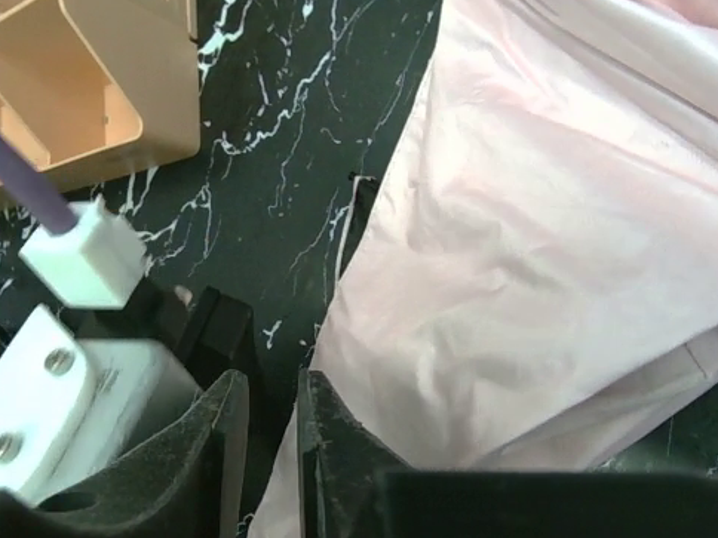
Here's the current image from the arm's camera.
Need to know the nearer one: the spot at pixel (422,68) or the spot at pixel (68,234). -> The spot at pixel (68,234) is closer to the camera.
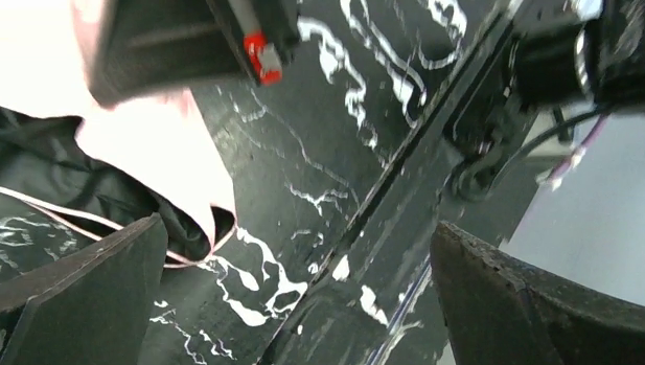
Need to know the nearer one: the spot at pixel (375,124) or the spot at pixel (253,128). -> The spot at pixel (253,128) is closer to the camera.
